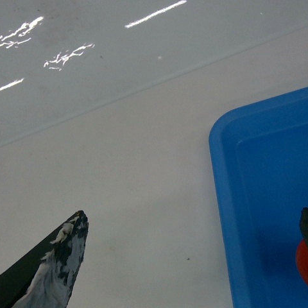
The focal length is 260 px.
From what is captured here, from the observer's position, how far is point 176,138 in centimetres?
32.8

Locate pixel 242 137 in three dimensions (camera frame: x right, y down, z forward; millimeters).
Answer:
(96, -19, 274)

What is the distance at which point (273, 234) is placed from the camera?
8.52 inches

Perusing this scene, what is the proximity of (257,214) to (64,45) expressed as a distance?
1.216ft

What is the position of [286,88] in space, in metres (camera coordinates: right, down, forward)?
(0.155, -0.078, 0.292)

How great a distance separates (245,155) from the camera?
0.874 ft

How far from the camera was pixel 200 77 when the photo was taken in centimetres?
37.2

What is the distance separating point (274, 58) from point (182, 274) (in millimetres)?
286

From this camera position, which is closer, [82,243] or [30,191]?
[82,243]

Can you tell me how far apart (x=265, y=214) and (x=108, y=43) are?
1.081 feet

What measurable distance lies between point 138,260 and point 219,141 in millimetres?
148

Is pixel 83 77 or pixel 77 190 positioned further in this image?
pixel 83 77

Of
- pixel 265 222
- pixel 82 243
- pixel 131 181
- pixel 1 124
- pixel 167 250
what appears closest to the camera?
pixel 82 243

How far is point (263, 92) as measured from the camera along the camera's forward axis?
305 mm

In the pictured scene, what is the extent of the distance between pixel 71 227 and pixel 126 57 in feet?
1.192

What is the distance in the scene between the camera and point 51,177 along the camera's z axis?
40.1cm

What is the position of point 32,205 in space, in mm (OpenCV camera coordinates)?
(-176, 74, 387)

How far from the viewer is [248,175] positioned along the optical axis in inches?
10.02

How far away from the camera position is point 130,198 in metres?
0.312

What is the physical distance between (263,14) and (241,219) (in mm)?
289

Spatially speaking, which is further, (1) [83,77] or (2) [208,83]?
(1) [83,77]

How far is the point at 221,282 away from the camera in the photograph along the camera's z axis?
8.58 inches

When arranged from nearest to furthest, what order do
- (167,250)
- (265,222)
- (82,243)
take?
1. (82,243)
2. (265,222)
3. (167,250)
